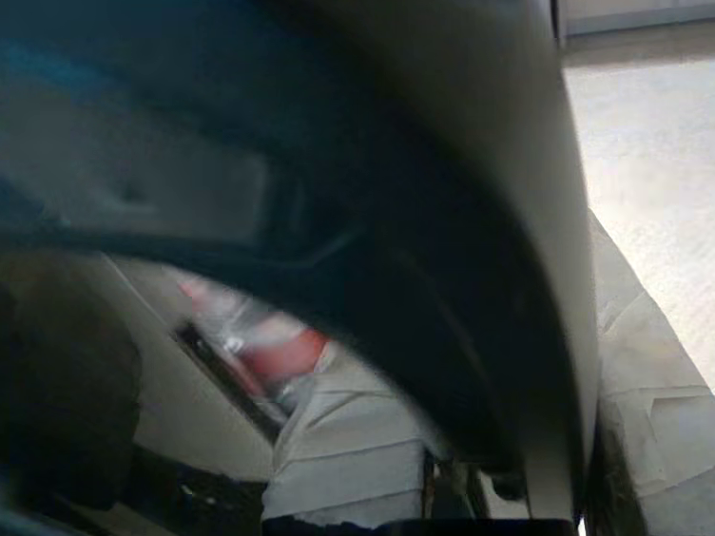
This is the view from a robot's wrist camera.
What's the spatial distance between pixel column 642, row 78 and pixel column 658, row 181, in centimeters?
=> 12.7 centimeters.
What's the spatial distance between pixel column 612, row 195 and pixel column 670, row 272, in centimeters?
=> 7.8 centimeters.
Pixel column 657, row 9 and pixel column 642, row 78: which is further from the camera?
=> Pixel column 657, row 9.
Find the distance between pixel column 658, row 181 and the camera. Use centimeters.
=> 42.3 centimeters.
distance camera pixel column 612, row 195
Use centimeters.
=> 42.8 centimeters.
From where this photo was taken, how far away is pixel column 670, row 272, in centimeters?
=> 37.7 centimeters.
